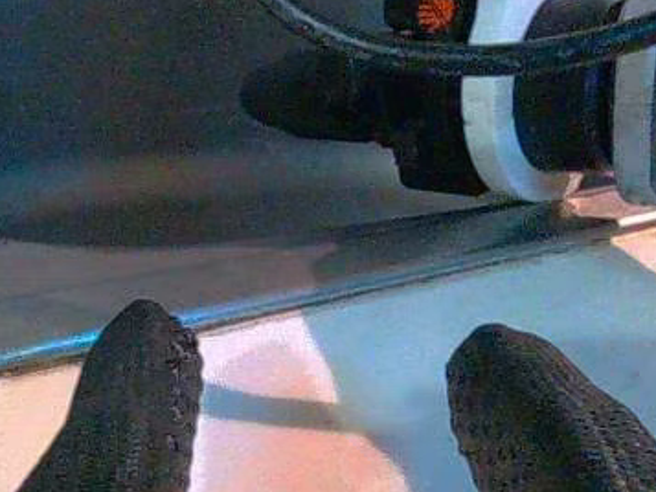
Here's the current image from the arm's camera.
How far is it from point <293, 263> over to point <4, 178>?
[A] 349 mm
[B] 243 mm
A
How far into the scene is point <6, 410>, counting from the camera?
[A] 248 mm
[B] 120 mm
B
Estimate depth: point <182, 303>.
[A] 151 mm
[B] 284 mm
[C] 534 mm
A
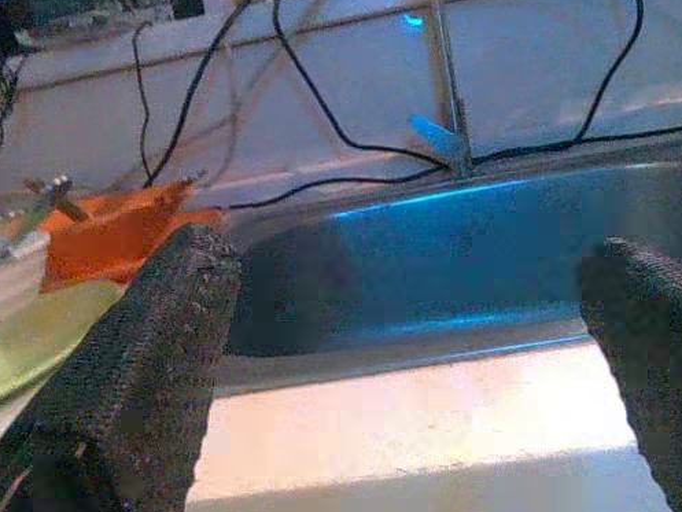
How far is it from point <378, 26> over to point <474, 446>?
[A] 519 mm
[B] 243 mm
A
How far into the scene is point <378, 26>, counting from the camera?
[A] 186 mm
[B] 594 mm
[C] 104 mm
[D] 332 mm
B
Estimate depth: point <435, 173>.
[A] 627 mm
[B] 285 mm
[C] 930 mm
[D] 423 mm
A
